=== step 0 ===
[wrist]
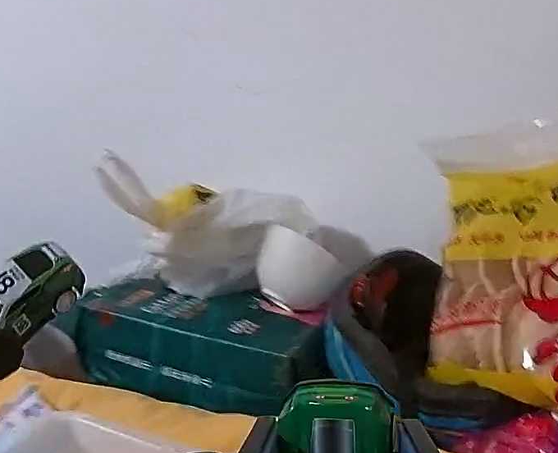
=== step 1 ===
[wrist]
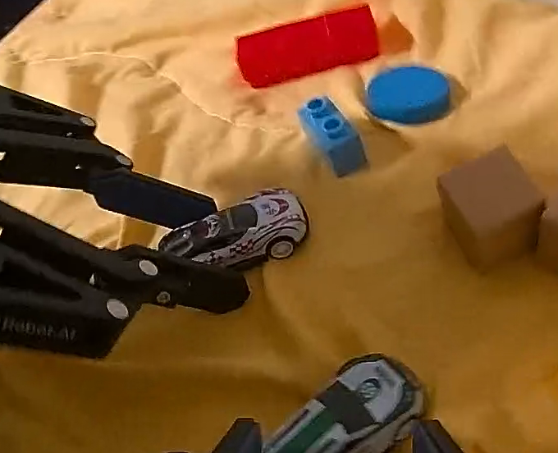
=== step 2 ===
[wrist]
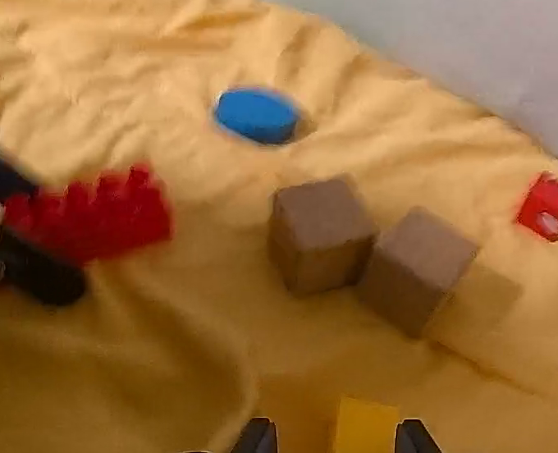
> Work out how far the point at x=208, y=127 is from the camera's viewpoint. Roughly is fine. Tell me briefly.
Around 0.27m.
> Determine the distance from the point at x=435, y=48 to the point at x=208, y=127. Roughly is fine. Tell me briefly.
Roughly 0.13m in a straight line.
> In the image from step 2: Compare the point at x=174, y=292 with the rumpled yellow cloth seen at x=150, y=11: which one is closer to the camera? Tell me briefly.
Looks like the point at x=174, y=292.
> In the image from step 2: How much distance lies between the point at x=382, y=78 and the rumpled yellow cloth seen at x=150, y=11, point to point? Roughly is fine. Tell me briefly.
The distance is about 0.14m.
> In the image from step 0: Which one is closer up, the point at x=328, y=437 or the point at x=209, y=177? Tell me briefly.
Looks like the point at x=328, y=437.
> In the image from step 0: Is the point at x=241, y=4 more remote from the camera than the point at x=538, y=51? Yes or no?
yes
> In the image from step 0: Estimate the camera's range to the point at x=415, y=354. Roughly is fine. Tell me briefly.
Looks like 0.53m.
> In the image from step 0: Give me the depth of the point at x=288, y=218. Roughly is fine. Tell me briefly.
Maybe 0.63m.
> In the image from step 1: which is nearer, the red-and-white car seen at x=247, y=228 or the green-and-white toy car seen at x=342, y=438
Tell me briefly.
The green-and-white toy car is closest.
